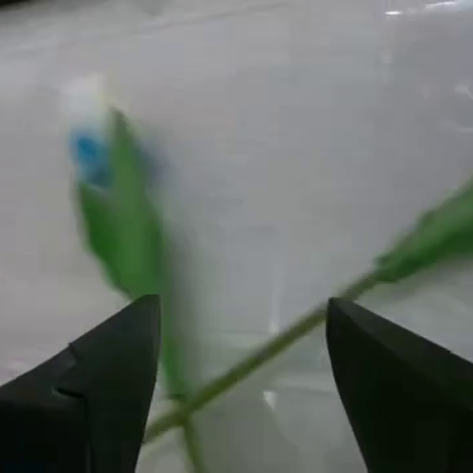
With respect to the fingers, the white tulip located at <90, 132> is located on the left.
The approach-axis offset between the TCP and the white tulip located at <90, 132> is 8cm.
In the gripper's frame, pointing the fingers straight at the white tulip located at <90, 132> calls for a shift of 6cm left and 4cm up.
